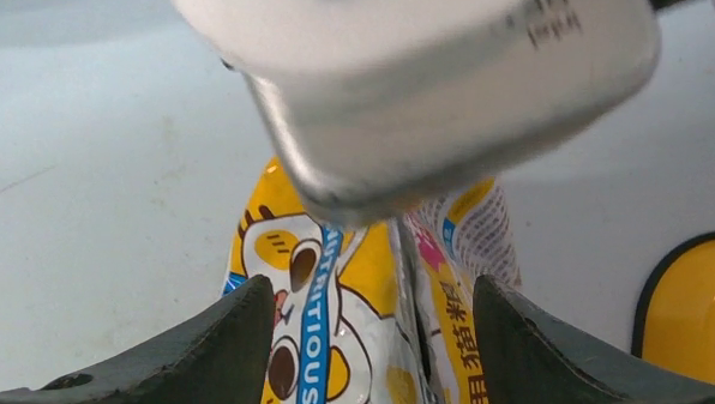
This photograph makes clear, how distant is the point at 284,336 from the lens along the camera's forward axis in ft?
0.72

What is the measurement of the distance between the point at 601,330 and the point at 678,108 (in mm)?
229

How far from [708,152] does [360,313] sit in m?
0.44

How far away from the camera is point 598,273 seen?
16.94 inches

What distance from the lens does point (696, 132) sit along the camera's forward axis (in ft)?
1.56

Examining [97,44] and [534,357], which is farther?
[97,44]

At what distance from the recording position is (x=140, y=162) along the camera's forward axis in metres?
0.43

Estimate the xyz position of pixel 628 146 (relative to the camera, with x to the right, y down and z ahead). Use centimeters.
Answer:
(24.8, -5.0, 46.5)

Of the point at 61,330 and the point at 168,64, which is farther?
the point at 168,64

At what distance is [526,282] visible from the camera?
424 mm

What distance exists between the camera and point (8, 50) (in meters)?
0.45

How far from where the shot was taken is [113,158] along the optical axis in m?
0.43

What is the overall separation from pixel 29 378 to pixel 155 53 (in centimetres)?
28.1

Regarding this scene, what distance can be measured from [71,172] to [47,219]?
1.68 inches

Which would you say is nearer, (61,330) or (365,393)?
(365,393)

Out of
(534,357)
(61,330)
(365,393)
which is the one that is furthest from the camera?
(61,330)

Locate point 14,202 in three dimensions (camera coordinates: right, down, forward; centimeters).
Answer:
(-27.3, 0.0, 41.7)

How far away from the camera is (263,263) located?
0.25 meters

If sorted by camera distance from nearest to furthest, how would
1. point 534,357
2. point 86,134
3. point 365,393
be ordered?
point 534,357 < point 365,393 < point 86,134

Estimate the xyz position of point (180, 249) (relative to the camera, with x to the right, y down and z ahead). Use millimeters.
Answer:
(-141, 39, 415)

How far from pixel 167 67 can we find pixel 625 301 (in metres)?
0.44

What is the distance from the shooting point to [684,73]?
0.49 m

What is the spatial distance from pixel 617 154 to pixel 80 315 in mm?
471
